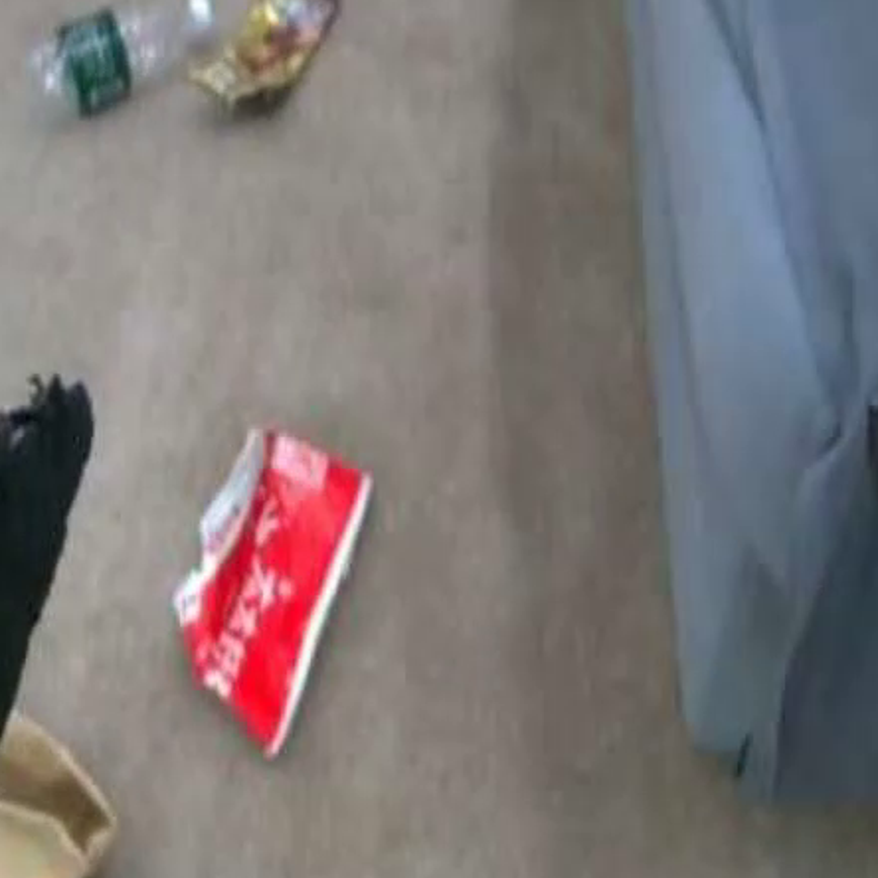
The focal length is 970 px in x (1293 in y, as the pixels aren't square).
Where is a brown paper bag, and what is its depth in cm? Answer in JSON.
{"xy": [32, 843], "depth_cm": 52.3}
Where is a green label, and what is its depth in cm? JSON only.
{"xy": [91, 48], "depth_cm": 90.0}
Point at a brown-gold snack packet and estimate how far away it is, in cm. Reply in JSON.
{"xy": [269, 48], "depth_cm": 96.4}
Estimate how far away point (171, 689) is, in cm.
61.4
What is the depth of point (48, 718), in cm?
60.4
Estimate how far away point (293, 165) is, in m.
0.88
